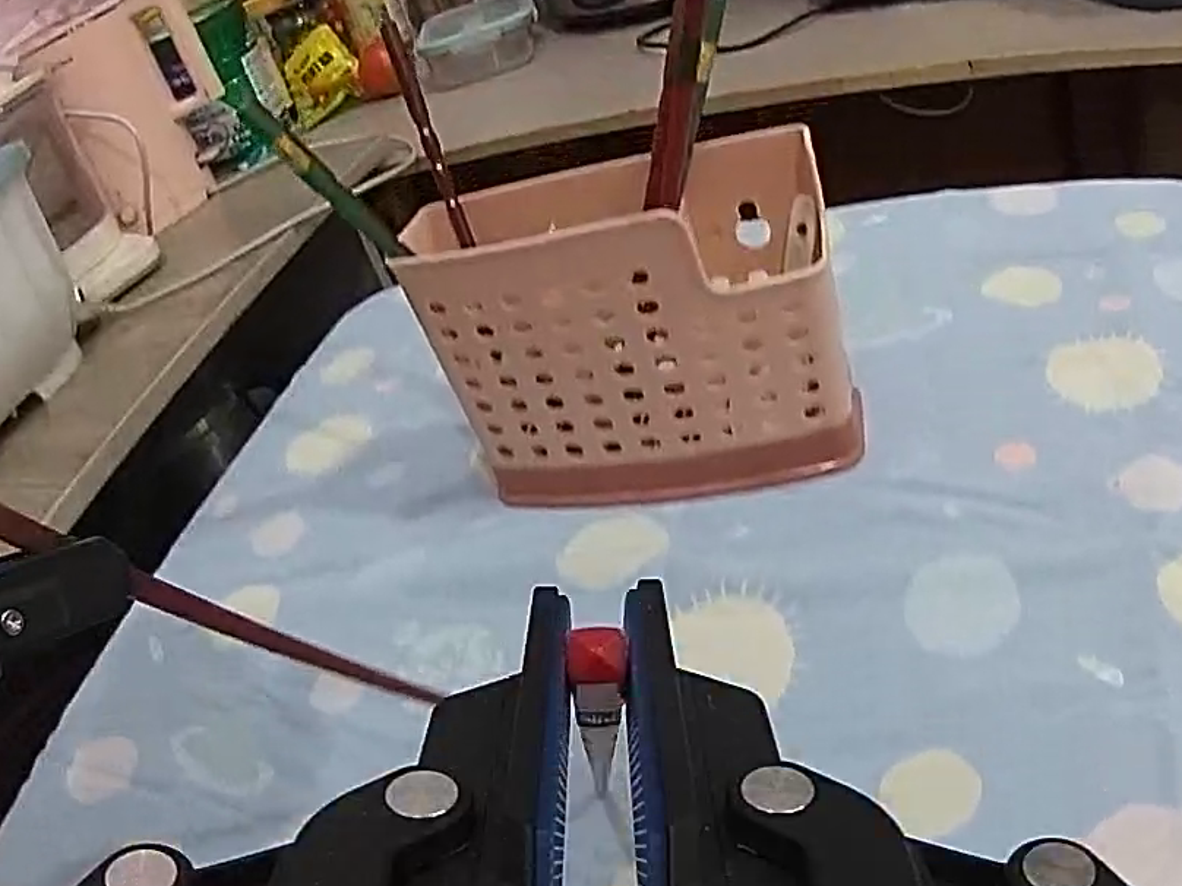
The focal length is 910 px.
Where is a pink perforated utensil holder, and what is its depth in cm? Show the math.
Position in the image: (654, 348)
Edge pixels: (443, 369), (834, 294)
Size in the image = sqrt((834 - 443)^2 + (369 - 294)^2) = 398 px
Actual size: about 18.0 cm
Distance = focal length * actual size / size in the image = 910 * 18.0 / 398 = 41.2 cm
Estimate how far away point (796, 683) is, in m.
0.325
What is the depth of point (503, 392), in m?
0.420
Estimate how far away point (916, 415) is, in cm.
42.0
